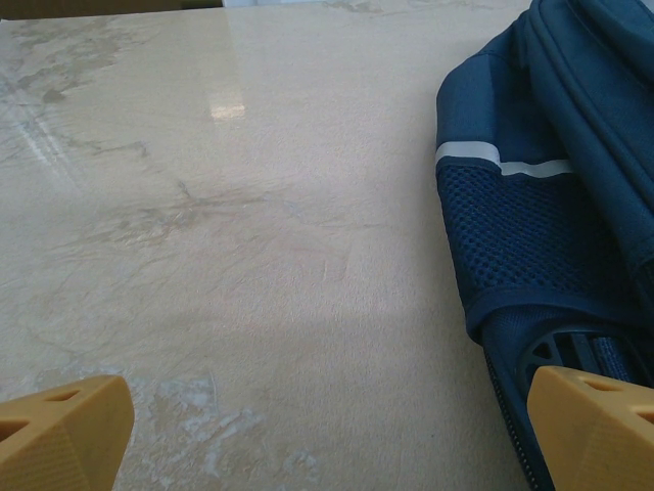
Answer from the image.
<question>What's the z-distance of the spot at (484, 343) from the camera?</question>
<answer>13.6 centimetres</answer>
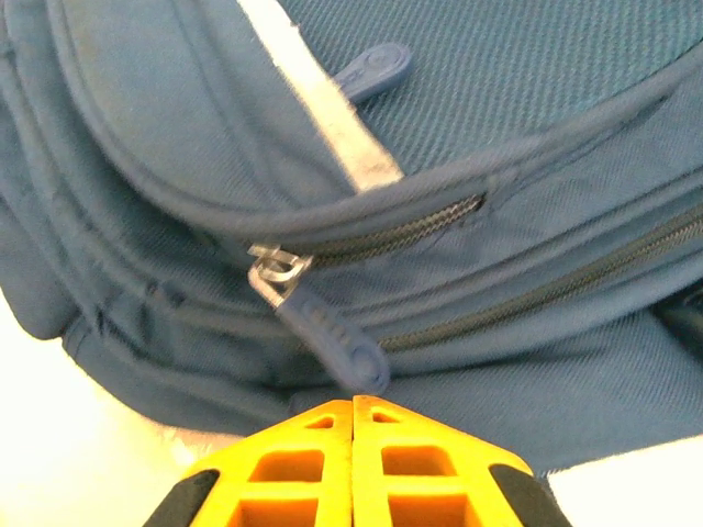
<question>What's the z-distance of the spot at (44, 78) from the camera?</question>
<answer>12.1 centimetres</answer>
